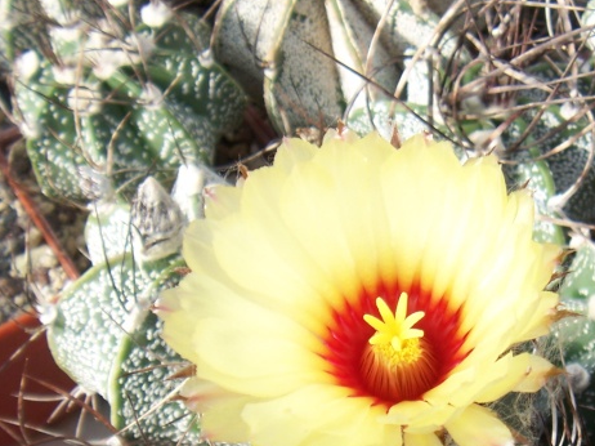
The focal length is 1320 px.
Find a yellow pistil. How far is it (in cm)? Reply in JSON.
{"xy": [396, 333], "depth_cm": 23.8}
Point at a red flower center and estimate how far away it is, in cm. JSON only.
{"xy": [393, 344], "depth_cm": 23.6}
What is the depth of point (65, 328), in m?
0.315
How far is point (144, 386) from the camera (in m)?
0.299
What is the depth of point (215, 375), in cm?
21.7
